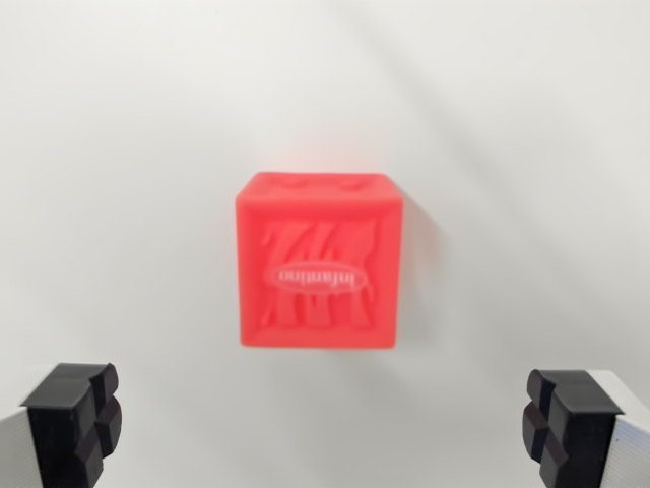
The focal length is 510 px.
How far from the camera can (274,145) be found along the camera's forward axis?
20.5 centimetres

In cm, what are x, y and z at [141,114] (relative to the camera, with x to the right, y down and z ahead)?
(-7.4, -5.1, 20.0)

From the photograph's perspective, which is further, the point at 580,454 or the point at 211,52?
the point at 211,52

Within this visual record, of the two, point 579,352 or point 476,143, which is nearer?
point 476,143

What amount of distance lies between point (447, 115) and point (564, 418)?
0.138 metres

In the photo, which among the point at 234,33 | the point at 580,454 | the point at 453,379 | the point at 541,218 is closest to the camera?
the point at 580,454

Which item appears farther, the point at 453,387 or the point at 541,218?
the point at 453,387

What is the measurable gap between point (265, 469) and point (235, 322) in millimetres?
77

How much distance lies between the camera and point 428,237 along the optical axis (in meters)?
0.216

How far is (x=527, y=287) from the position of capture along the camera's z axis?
22.3 centimetres

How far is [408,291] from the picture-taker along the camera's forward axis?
0.731 feet

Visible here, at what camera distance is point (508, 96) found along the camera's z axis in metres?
0.201

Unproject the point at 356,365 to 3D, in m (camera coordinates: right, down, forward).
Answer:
(0.010, 0.054, 0.232)

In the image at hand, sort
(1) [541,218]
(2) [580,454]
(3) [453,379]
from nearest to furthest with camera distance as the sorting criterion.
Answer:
(2) [580,454] → (1) [541,218] → (3) [453,379]

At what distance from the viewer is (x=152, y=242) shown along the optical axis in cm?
21.5

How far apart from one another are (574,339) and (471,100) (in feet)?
0.379

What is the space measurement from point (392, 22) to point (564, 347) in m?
0.157

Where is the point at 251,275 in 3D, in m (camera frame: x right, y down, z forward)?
(-0.027, 0.010, 0.169)

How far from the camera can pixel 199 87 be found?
7.80 inches

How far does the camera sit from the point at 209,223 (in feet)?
0.699

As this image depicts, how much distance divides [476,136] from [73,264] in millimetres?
174

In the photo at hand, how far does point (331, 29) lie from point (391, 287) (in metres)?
0.099

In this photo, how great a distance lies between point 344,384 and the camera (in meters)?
0.235
